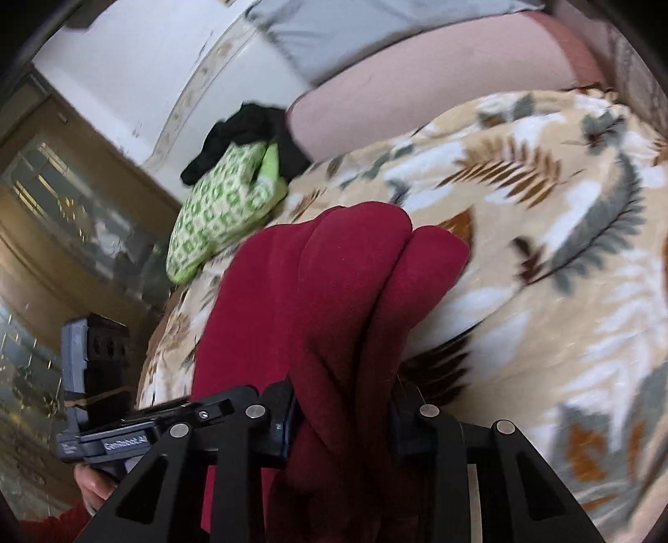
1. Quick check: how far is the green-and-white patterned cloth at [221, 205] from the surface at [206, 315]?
Approximately 261 millimetres
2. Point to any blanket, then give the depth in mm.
[543, 251], 163 millimetres
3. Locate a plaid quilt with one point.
I'd need a view that shows the plaid quilt, and this one doesn't.
